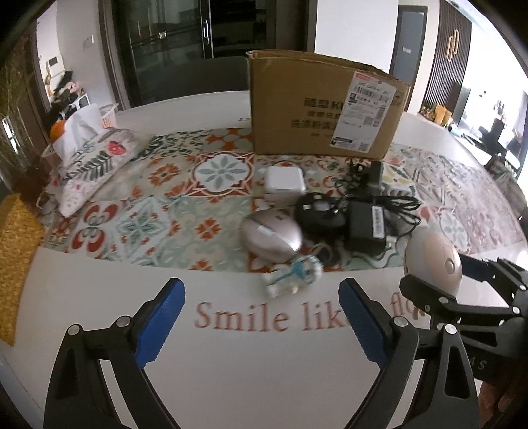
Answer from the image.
To move the black power adapter onto the spot of the white charger cube @ (284,183) by the shortest path, which way does it go in the image, right or left?
Left
Which side of the white charger cube @ (284,183) needs a block so the black power adapter can't slide sideways into it, right or left, from the camera's view?
Right
